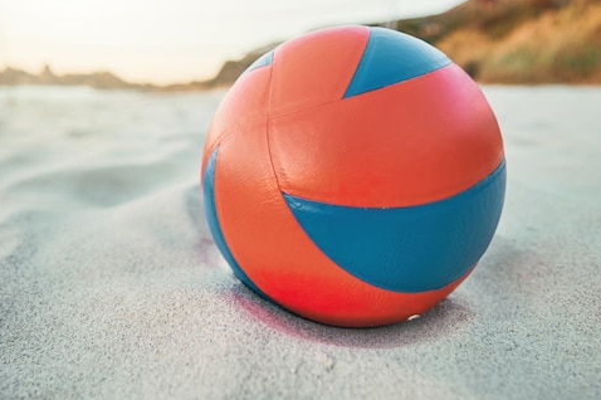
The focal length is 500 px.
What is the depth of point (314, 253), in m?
0.334
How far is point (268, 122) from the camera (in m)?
0.353
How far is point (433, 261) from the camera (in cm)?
33.7
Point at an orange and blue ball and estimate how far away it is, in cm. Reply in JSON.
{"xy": [353, 175], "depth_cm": 32.5}
